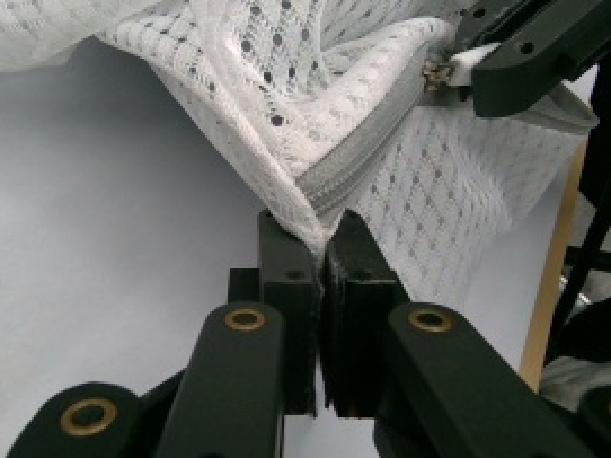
**What distance is point (323, 143) from the camera at? I need it in meters.**
about 0.097m

**checking depth order, the zipper seen at (359, 156) or point (131, 84) nearer the camera?**
the zipper seen at (359, 156)

**Point (86, 113) vs point (537, 53): how much deeper into the scene is the first? I need it in meters.**
about 0.042m

**I want to know how far point (204, 14) is from point (558, 59). I need it in meters.**
about 0.084m

**How far is point (323, 143) to the zipper seen at (359, 156)? I need it in meters.**
about 0.010m

